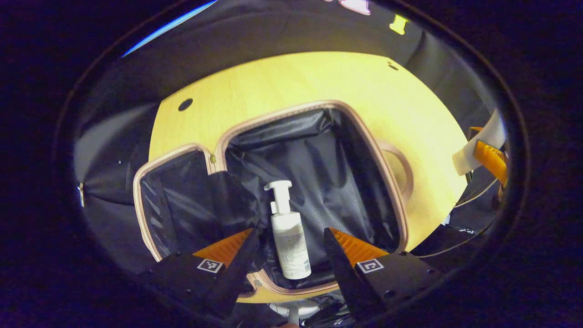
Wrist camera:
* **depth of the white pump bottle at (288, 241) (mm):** 176
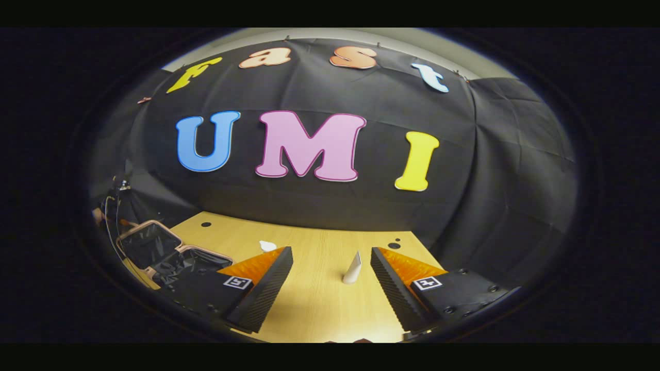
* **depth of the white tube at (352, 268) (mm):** 367
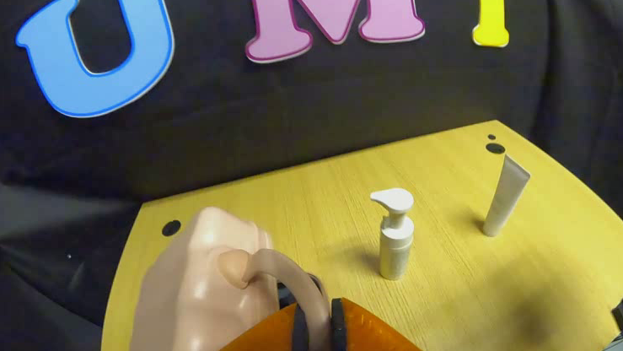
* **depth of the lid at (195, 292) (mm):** 126
